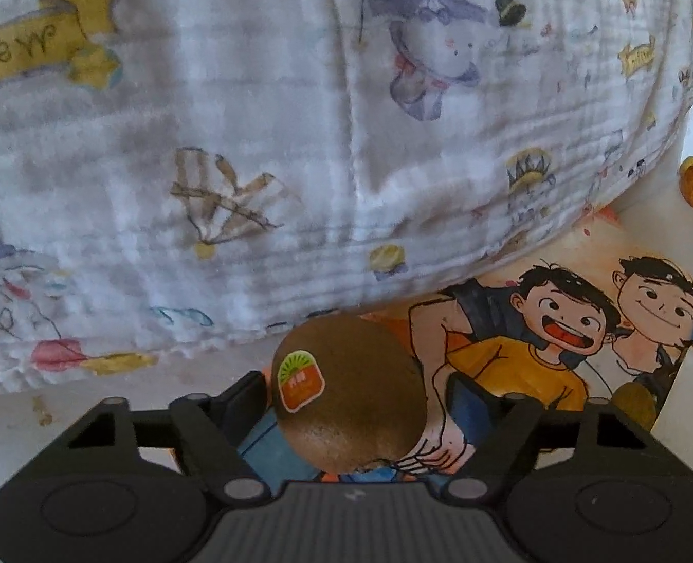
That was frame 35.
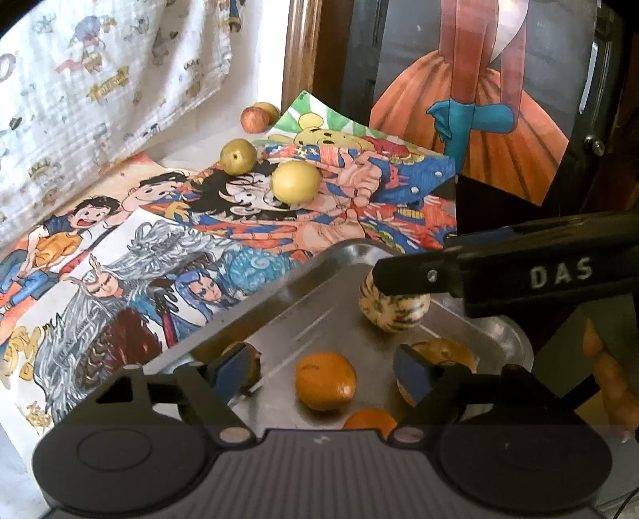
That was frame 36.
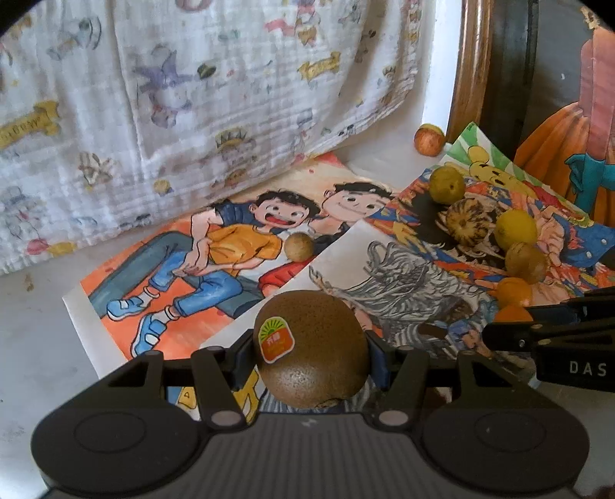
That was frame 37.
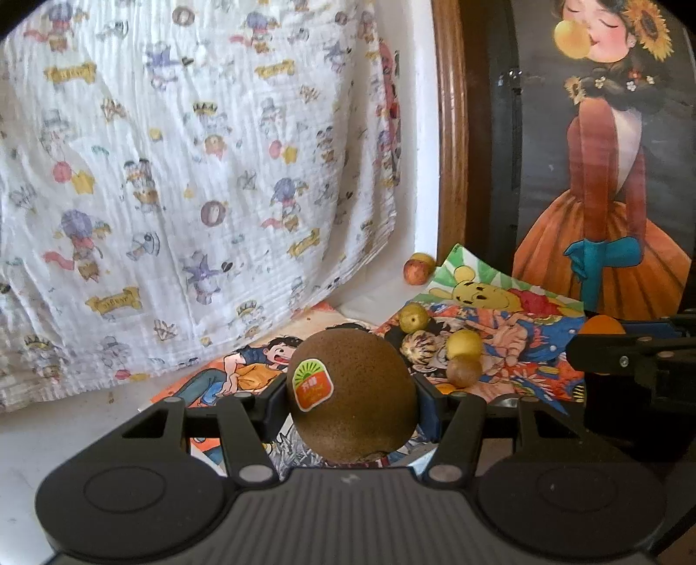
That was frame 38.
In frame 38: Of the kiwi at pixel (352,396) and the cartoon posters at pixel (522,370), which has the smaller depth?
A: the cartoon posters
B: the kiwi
B
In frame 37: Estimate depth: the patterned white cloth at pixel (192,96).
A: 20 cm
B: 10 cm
A
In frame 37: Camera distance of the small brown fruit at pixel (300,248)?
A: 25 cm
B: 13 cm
A
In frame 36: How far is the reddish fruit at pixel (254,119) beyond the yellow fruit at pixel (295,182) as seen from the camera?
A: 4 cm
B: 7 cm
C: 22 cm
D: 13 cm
C
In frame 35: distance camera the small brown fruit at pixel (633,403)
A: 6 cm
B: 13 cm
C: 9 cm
B
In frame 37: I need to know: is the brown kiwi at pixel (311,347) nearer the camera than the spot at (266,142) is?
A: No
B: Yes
B
